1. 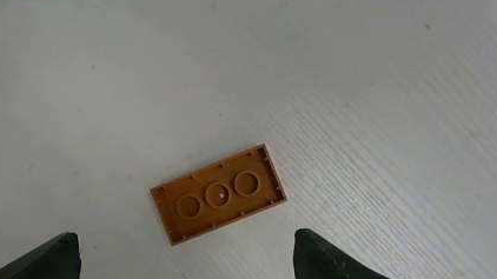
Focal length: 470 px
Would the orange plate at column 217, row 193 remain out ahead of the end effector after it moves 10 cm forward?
no
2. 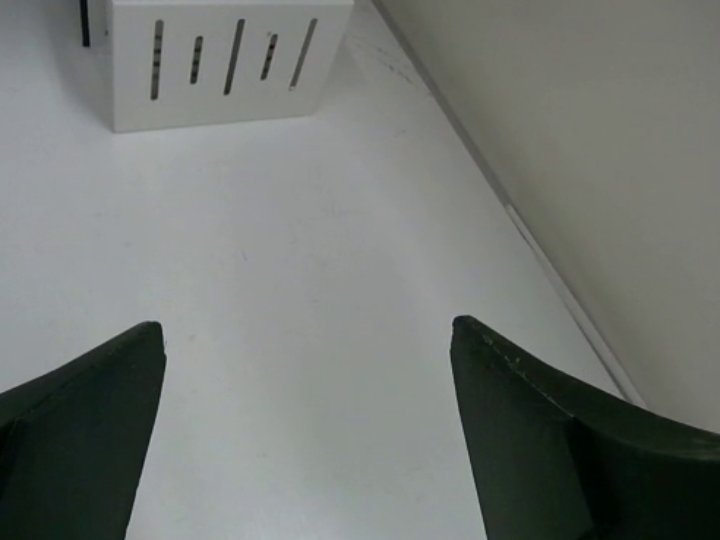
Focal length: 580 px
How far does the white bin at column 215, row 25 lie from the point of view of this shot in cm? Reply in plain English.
I'd say 43.2 cm.
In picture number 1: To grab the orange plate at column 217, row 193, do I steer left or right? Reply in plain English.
I'm going with right.
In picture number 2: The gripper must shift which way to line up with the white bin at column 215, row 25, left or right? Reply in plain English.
It's left for the white bin at column 215, row 25.
